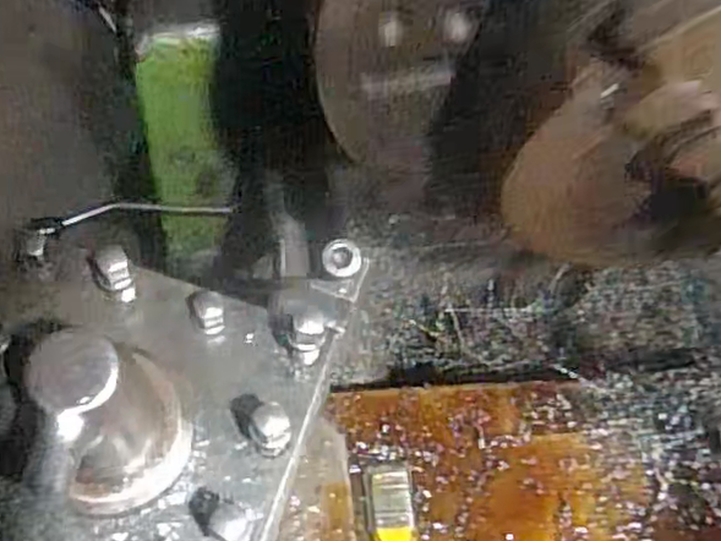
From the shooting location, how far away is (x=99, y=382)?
0.219 metres

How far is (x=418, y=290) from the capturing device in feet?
2.398

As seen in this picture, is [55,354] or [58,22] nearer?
[55,354]

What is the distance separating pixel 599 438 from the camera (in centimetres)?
47.0

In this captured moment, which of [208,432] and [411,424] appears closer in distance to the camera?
[208,432]

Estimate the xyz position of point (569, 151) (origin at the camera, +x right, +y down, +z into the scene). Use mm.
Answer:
(92, -53, 389)

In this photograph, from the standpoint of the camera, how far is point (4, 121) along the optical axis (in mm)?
1663

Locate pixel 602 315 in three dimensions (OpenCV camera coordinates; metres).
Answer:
(0.193, 0.039, 0.689)

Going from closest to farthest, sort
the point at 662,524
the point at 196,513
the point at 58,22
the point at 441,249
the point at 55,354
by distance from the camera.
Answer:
the point at 55,354, the point at 196,513, the point at 662,524, the point at 441,249, the point at 58,22

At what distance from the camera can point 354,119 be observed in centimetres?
47.9

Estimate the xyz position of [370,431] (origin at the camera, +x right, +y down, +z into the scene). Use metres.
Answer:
(0.005, 0.093, 0.455)

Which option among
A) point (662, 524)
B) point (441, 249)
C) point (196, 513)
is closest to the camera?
point (196, 513)

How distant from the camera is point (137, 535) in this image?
263 millimetres

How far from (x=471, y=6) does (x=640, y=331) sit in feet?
1.255

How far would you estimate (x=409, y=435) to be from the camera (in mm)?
457

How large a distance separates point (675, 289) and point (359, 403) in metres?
0.415

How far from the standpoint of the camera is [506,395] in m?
0.477

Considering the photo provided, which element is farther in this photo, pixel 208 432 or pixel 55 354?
pixel 208 432

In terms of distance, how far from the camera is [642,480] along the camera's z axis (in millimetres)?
462

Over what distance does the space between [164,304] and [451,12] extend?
8.63 inches

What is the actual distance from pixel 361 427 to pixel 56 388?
26.0cm

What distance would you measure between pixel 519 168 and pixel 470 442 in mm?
157

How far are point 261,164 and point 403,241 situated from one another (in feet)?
0.564
